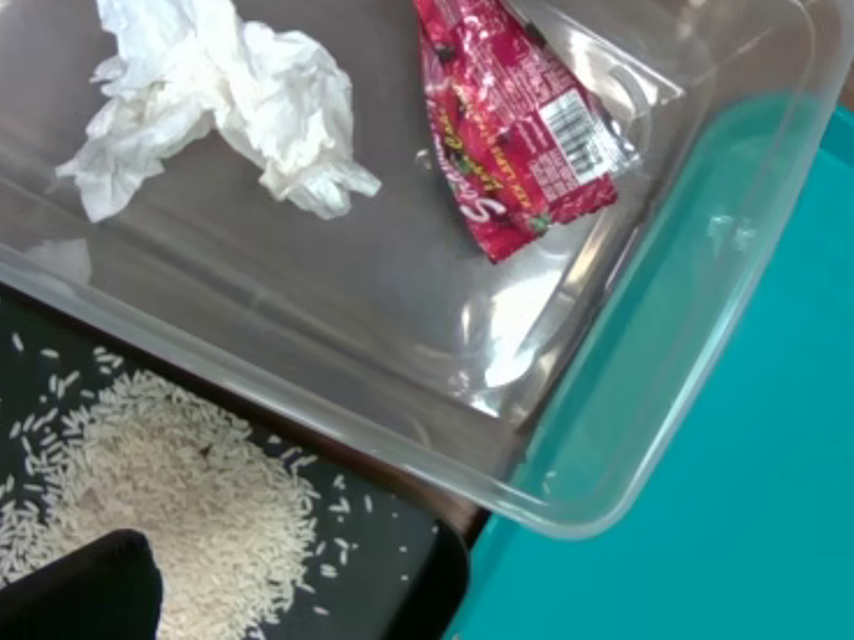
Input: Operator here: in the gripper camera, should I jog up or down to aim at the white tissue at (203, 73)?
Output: up
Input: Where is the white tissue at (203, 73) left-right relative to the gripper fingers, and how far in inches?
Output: left by 4.0
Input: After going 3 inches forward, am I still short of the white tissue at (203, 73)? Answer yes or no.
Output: Yes.
